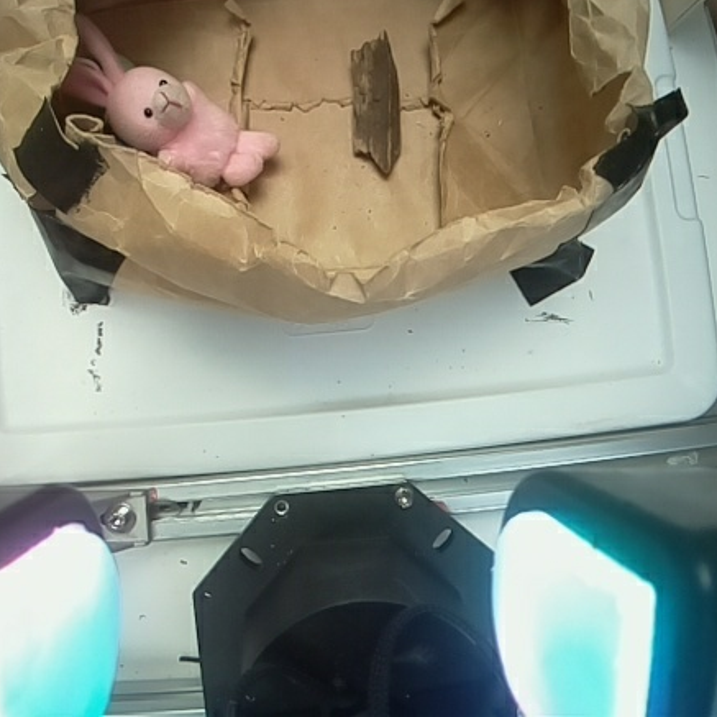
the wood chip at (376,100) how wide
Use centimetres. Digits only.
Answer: 2.5
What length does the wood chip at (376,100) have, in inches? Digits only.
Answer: 2.6
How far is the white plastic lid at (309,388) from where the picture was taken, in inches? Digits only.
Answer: 11.1
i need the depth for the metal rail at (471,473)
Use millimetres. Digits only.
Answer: 277
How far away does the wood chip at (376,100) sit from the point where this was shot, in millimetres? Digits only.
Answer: 276
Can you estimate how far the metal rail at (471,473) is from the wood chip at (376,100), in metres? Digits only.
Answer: 0.198
